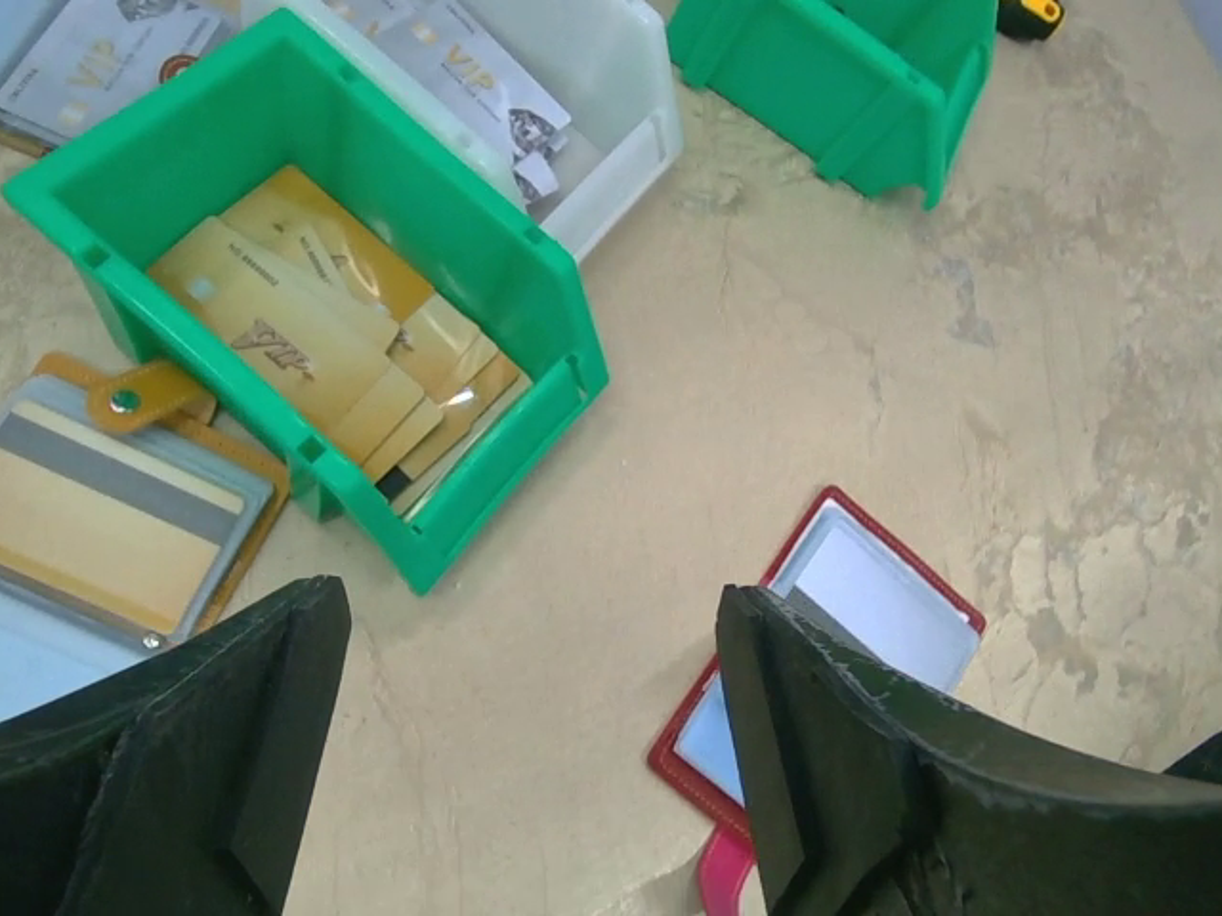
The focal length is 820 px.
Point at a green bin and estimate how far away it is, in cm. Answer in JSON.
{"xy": [272, 105], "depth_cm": 31.4}
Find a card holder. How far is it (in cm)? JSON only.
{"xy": [81, 552], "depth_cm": 28.3}
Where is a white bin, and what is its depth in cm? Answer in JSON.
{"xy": [587, 42], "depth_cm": 37.7}
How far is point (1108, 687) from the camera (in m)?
0.416
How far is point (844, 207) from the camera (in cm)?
45.6
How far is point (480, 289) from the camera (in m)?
0.338
